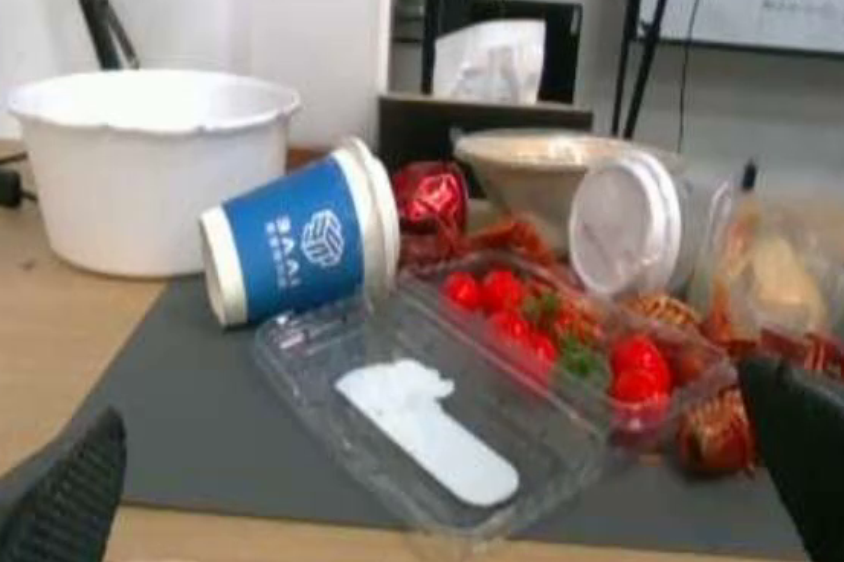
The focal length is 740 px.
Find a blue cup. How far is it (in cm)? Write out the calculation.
Pixel: (312, 239)
Endpoints: (203, 251), (396, 211)
Apparent size = sqrt((396 - 203)**2 + (251 - 211)**2) = 197 px
Real size ~ 12.1 cm
Depth = focal length * real size / apparent size = 740 * 12.1 / 197 = 45.5 cm
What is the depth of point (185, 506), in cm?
31.3
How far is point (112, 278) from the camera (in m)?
0.531
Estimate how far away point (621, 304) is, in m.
0.467
